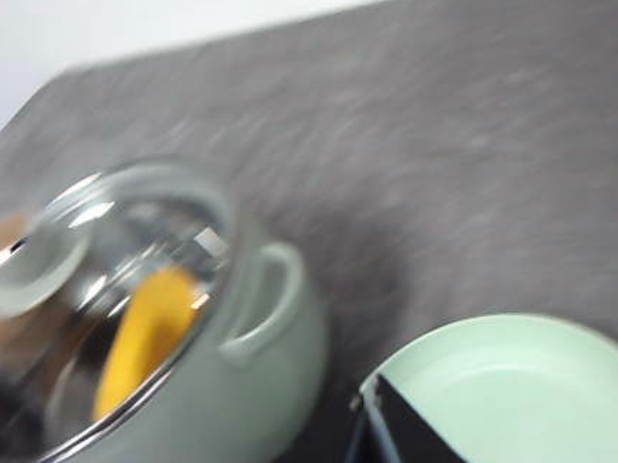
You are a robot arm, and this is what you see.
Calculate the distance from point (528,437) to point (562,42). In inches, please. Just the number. 15
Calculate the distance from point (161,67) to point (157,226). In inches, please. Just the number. 22
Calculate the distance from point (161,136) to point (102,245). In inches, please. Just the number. 14
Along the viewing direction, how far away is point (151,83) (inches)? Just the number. 38
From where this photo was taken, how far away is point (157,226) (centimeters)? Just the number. 50
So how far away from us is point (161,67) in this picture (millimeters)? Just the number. 990
